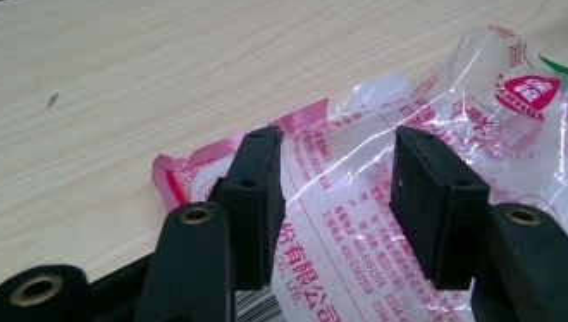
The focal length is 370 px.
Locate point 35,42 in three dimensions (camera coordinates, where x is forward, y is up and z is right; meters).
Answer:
(0.345, 0.105, -0.219)

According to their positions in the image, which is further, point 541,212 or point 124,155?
point 124,155

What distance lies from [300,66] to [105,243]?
0.571 feet

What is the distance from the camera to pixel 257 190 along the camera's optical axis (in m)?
0.08

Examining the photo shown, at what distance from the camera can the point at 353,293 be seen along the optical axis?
0.428ft

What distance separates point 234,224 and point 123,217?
0.498ft

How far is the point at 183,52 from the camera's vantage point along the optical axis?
1.018 ft

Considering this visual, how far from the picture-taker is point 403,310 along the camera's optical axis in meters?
0.13

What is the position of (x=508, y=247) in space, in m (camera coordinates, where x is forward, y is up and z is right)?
(0.063, -0.015, 0.040)

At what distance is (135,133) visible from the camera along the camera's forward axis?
0.25 m

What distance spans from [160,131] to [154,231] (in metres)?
0.08

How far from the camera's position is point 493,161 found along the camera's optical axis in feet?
0.44

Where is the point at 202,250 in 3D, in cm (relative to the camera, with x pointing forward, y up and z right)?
(6.5, -1.5, -1.4)

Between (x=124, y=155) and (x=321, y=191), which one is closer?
(x=321, y=191)

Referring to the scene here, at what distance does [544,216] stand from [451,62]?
0.10 m

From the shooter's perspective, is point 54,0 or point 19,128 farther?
point 54,0

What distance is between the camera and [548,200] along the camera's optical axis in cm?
13.1

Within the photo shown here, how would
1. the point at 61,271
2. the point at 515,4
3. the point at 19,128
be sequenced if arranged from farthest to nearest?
the point at 515,4 → the point at 19,128 → the point at 61,271

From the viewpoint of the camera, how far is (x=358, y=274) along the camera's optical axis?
133 mm

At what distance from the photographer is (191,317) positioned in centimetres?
5.3

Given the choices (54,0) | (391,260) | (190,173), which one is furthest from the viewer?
(54,0)

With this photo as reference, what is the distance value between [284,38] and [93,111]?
6.04 inches

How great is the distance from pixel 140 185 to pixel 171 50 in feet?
0.45
